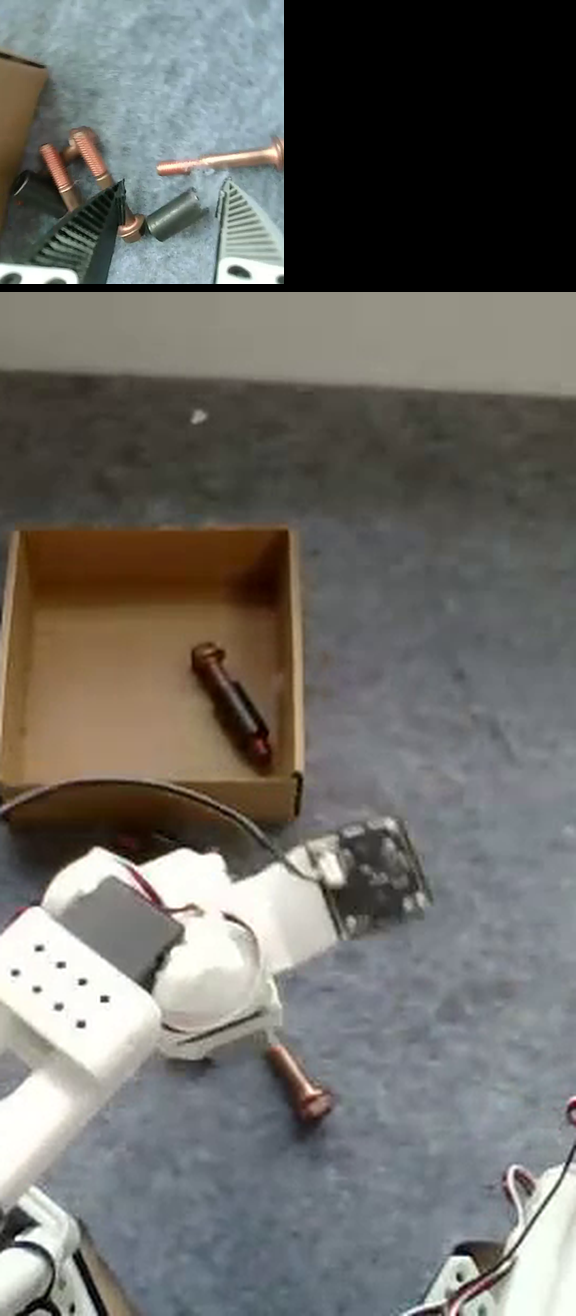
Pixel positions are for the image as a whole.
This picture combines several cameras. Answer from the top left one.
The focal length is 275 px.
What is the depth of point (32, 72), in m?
0.160
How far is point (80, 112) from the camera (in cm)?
17.7
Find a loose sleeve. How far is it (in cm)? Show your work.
Location: (177, 215)
Edge pixels: (149, 233), (199, 200)
Size in pixels = √((199 − 149)² + (233 − 200)²) = 60 px
Actual size ≈ 3.5 cm
Depth = focal length × actual size ÷ size in pixels = 275 × 3.5 ÷ 60 = 16.0 cm
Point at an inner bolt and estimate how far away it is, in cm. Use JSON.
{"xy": [95, 165], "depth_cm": 15.8}
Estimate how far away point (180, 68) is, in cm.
16.1
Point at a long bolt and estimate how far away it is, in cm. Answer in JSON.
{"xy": [226, 160], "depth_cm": 15.8}
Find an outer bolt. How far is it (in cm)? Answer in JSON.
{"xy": [57, 172], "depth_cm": 16.5}
